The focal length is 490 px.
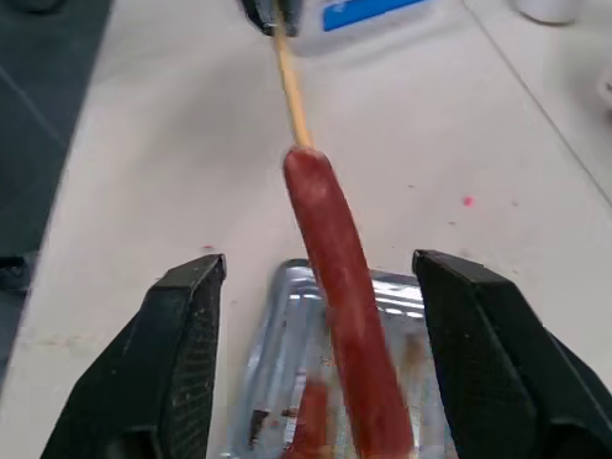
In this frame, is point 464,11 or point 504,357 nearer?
point 504,357

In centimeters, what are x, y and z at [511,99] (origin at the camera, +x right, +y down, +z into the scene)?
(18.0, -11.5, 42.9)

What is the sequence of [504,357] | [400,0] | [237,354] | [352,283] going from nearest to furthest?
1. [504,357]
2. [352,283]
3. [237,354]
4. [400,0]

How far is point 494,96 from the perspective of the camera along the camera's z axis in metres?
0.430

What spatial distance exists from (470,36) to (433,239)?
0.280 metres

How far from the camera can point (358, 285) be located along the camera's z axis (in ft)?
0.399

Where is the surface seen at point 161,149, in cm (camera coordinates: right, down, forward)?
(-11.0, -6.1, 37.1)

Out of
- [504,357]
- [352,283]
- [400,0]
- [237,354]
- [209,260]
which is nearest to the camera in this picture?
[504,357]

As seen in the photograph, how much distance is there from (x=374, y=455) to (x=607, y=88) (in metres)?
0.399

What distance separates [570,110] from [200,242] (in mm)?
333

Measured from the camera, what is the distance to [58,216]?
1.068ft

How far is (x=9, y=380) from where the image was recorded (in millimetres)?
253

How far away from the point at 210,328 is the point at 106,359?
23 millimetres

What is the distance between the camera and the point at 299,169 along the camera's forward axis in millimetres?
136

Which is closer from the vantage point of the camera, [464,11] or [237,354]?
[237,354]

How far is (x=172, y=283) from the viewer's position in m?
0.078

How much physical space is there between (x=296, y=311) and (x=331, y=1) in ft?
0.930

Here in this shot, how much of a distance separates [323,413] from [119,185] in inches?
8.46

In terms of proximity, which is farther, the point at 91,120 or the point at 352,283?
the point at 91,120

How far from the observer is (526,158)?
0.379 meters

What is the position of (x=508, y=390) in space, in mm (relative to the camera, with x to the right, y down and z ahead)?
(26, 21, 64)

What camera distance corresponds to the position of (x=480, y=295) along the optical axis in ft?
0.245

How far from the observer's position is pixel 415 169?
0.367m
